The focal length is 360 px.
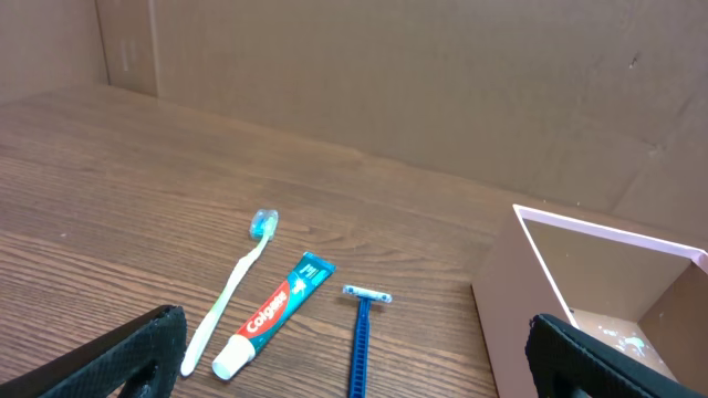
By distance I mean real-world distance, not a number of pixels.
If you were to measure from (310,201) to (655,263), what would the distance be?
1.190 feet

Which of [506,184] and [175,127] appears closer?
[175,127]

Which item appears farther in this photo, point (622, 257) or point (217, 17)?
point (217, 17)

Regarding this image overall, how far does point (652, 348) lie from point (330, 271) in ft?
1.064

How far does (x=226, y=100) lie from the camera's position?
0.616 meters

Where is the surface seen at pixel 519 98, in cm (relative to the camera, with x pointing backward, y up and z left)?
(-53.9, 15.3, -24.9)

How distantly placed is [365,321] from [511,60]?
1.408 feet

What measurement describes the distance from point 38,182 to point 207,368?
29.8cm

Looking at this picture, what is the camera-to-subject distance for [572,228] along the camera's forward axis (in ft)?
1.067

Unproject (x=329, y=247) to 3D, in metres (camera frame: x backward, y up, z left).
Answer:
(-0.386, -0.050, 0.027)

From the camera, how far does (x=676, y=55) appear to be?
1.577 feet

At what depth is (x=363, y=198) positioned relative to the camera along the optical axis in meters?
0.488

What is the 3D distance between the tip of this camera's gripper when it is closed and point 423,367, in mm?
220

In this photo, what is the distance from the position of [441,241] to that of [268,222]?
20.8cm

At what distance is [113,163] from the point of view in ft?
1.436

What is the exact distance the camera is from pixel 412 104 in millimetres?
569

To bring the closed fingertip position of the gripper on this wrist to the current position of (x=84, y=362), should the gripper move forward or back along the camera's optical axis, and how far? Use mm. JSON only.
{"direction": "back", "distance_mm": 32}

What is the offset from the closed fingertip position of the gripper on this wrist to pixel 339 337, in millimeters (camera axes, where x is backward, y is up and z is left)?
(-196, -78, 12)

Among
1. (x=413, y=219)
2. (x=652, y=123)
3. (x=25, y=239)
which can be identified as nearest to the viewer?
(x=25, y=239)

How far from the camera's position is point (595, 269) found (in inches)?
13.58

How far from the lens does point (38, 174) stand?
388 millimetres

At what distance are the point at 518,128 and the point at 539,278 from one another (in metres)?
0.377

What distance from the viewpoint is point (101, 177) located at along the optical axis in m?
0.406

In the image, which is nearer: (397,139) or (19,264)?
(19,264)

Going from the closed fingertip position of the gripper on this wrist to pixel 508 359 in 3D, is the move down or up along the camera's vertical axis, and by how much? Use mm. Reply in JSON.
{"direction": "down", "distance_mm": 84}

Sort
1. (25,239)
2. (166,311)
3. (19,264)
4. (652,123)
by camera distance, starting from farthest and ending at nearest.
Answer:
(652,123) → (25,239) → (19,264) → (166,311)

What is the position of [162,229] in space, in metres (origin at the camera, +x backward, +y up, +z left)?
(-0.355, -0.029, 0.191)
